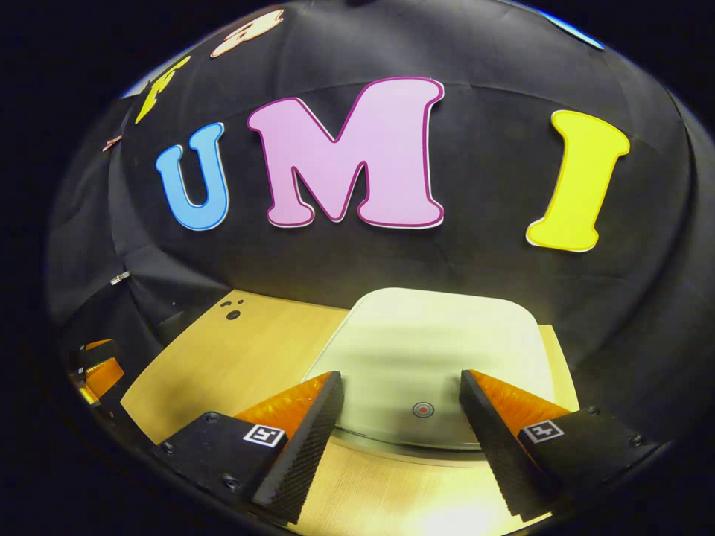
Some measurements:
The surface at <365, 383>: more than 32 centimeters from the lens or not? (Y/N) N
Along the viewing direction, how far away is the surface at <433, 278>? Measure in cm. roughly 47.2 centimeters
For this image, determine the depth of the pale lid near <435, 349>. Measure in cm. roughly 18.9 centimeters
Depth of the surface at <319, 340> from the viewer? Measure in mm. roughly 591 millimeters
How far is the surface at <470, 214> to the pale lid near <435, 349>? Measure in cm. roughly 26.9 centimeters
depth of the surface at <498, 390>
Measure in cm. roughly 9.8 centimeters
